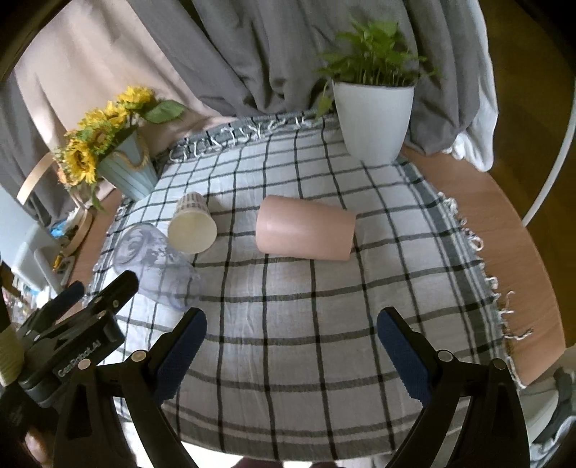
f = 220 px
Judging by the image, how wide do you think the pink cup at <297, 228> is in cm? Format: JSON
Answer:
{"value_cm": 6.6}
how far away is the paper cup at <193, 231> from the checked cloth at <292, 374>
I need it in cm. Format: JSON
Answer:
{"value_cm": 22.8}
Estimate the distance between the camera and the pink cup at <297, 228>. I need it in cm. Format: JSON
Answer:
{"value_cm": 23.7}
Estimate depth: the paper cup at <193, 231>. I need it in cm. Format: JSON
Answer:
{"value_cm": 29.4}
